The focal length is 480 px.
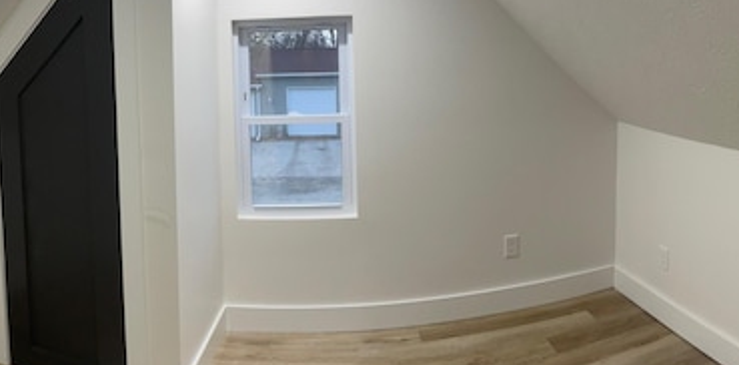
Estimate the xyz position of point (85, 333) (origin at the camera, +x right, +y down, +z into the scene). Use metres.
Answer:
(-1.19, 0.63, 2.10)

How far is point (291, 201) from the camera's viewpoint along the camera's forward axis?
2733 millimetres

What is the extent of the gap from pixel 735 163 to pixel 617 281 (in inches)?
42.8

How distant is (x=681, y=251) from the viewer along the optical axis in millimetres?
2445

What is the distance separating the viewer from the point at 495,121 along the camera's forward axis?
265cm

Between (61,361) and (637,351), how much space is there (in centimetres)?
262

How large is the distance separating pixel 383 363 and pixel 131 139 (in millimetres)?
1498

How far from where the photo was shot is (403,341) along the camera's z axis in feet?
8.33

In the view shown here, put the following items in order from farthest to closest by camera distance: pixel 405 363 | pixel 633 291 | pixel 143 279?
pixel 633 291
pixel 405 363
pixel 143 279

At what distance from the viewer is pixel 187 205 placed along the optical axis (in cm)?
204

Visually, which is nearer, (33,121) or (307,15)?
(33,121)

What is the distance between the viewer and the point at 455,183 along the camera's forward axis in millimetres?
2667

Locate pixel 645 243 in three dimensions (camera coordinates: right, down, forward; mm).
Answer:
(1570, 342, 2704)

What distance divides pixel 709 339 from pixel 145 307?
2518mm

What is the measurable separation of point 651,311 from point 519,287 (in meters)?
0.71

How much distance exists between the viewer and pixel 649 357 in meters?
2.27

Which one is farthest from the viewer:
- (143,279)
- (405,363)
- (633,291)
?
(633,291)

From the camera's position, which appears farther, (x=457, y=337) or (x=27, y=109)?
(x=457, y=337)

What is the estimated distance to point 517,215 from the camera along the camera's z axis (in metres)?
2.76

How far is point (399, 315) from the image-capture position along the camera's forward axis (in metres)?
2.68

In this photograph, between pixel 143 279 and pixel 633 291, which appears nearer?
pixel 143 279

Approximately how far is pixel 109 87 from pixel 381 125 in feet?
4.18

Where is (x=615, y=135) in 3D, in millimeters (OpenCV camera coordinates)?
(1468, -283, 2810)
